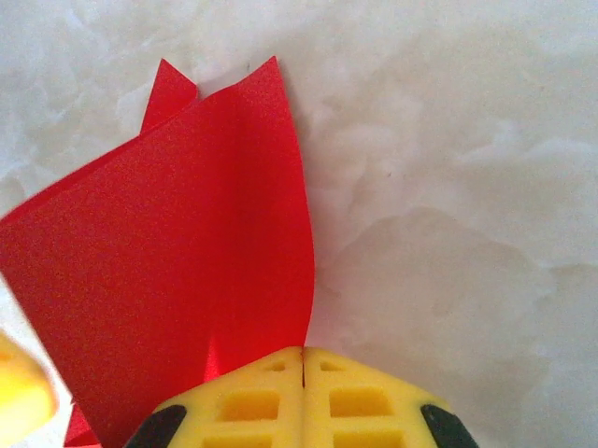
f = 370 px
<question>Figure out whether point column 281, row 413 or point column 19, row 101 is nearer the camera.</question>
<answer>point column 281, row 413</answer>
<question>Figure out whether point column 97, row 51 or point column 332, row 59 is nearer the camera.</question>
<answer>point column 332, row 59</answer>
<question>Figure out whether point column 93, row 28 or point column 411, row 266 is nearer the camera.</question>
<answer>point column 411, row 266</answer>
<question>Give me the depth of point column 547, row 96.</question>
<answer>around 7.2 centimetres</answer>
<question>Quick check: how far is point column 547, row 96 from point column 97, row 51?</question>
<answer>around 13.6 centimetres</answer>
